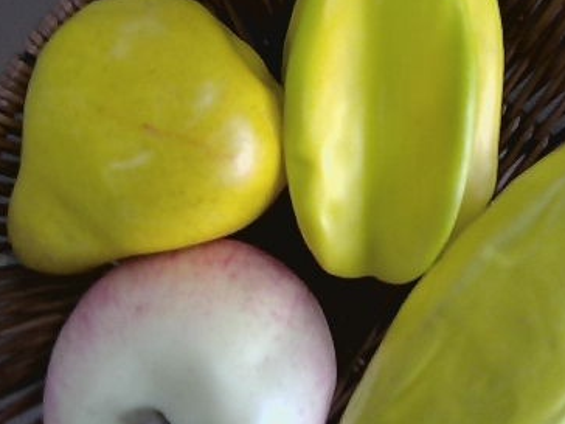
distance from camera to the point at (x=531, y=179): 5.6 inches.
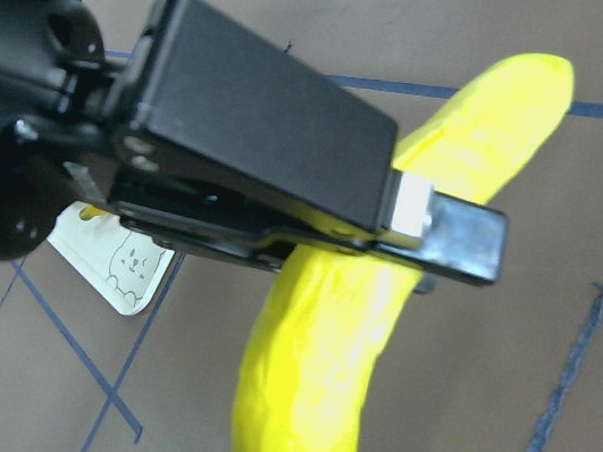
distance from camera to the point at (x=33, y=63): 4.7 inches.
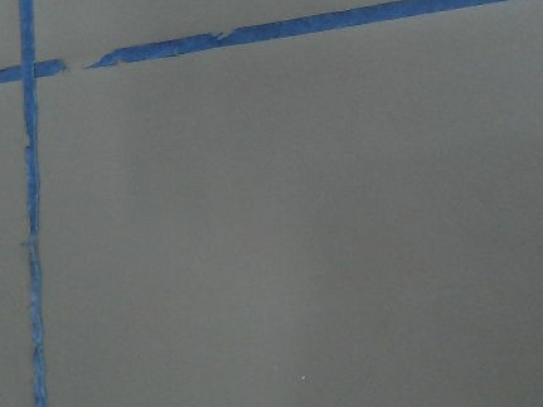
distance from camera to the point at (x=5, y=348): 14.9 inches.
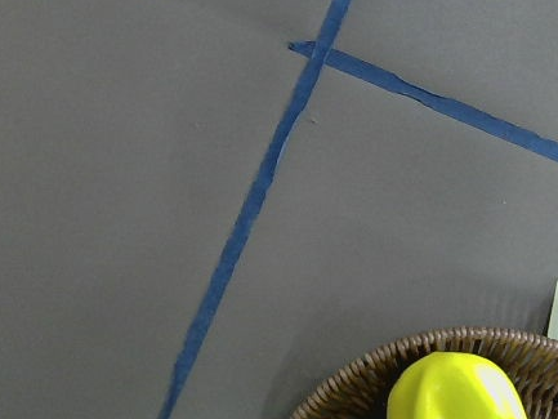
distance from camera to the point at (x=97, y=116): 13.4 inches.
